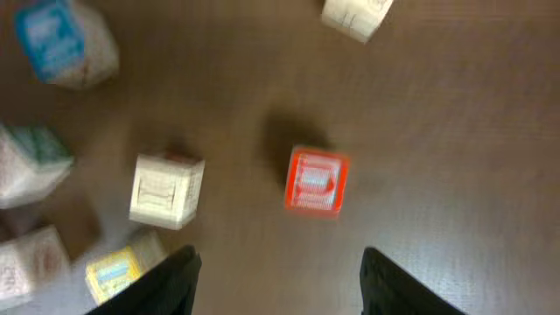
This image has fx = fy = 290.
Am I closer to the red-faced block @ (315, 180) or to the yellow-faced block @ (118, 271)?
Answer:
The red-faced block
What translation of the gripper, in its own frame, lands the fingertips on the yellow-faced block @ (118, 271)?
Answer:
Left by 9.1 cm, down by 5.6 cm and forward by 4.7 cm
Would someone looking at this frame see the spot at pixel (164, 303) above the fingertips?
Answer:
No
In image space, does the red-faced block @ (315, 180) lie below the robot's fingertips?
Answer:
No
